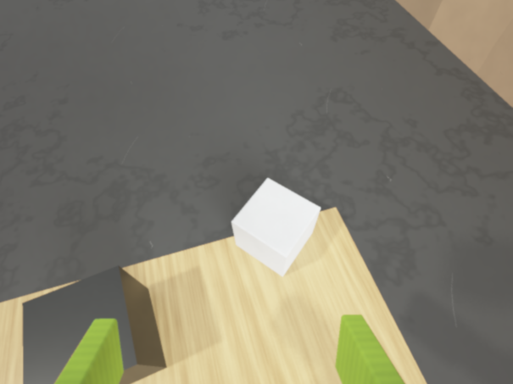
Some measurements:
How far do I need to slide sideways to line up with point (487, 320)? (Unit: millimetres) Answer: Right 147 mm.
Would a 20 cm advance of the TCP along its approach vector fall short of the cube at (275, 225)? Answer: Nope.
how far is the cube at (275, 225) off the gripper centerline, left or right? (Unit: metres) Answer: Right 0.025 m.
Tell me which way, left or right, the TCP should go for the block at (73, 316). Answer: Left.
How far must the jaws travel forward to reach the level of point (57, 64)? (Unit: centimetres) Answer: 28.1 cm.
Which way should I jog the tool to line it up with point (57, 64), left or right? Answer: Left.
